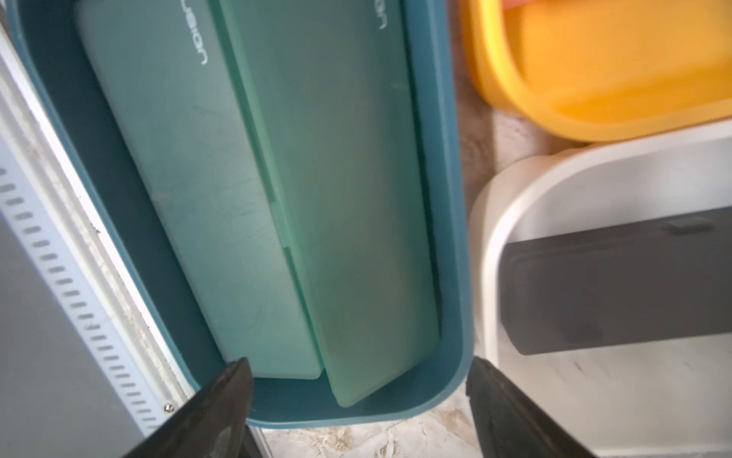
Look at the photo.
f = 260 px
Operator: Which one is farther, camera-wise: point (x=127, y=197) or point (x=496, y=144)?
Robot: Point (x=496, y=144).
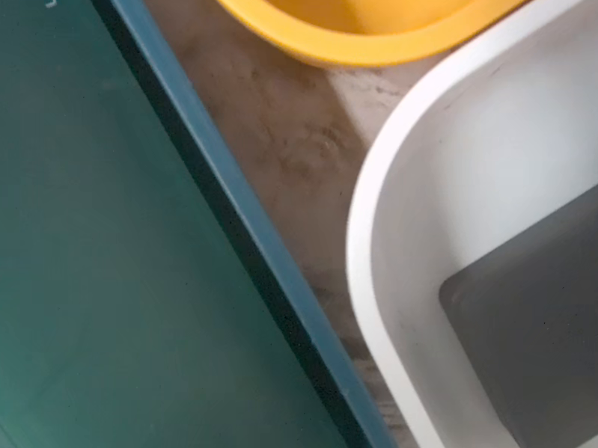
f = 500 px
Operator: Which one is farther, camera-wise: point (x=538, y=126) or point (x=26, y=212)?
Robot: Point (x=538, y=126).
